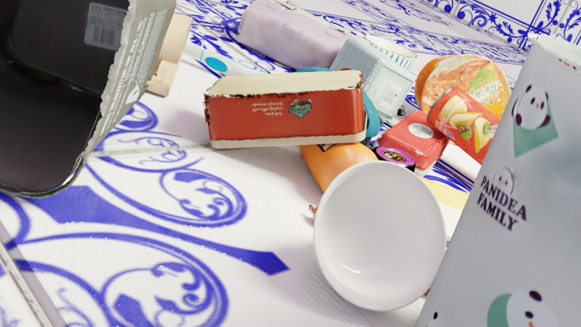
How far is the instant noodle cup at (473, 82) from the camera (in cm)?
100.0
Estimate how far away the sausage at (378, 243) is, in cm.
54.1
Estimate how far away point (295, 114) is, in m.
0.600
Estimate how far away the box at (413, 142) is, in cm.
85.2
